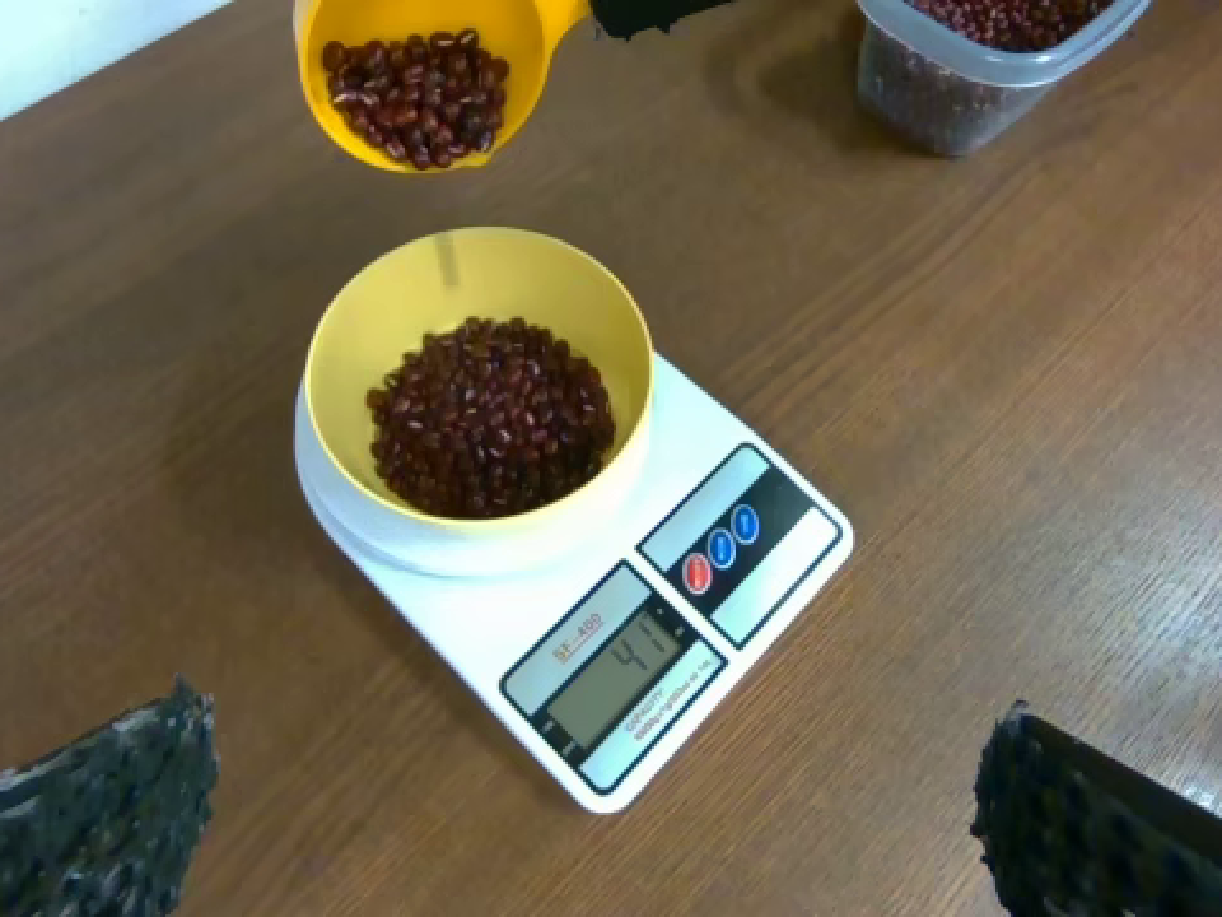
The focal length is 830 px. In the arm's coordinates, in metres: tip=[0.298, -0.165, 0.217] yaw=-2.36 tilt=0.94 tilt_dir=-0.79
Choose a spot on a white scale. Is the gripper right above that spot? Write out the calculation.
White scale: pixel (599, 645)
Going straight down, the gripper lands at: (609, 846)
Gap right in the image ~ -0.004 m
Gap up in the image ~ 0.067 m
Image right, in the arm's axes = (cos(yaw), sin(yaw)) = (cos(-2.36), sin(-2.36)) = (-0.710, -0.704)
Image up, in the arm's axes = (-sin(yaw), cos(yaw)) = (0.704, -0.710)
Move = gap right * image right + gap up * image up = -0.004 * (-0.710, -0.704) + 0.067 * (0.704, -0.710) = (0.050, -0.045) m
New position = tip + move = (0.298, -0.165) + (0.050, -0.045) = (0.348, -0.210) m
Distance to move = sqrt(0.050**2 + (-0.045)**2) = 0.067 m
Lined up (within 0.02 m)? 0.067 >= 0.02, so no
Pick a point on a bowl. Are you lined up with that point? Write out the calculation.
Bowl: pixel (487, 271)
Going straight down, the gripper lands at: (609, 846)
Gap right in the image ~ -0.048 m
Gap up in the image ~ 0.200 m
Image right, in the arm's axes = (cos(yaw), sin(yaw)) = (cos(-2.36), sin(-2.36)) = (-0.710, -0.704)
Image up, in the arm's axes = (-sin(yaw), cos(yaw)) = (0.704, -0.710)
Move = gap right * image right + gap up * image up = -0.048 * (-0.710, -0.704) + 0.200 * (0.704, -0.710) = (0.175, -0.108) m
New position = tip + move = (0.298, -0.165) + (0.175, -0.108) = (0.473, -0.273) m
Distance to move = sqrt(0.175**2 + (-0.108)**2) = 0.206 m
Lined up (within 0.02 m)? 0.206 >= 0.02, so no
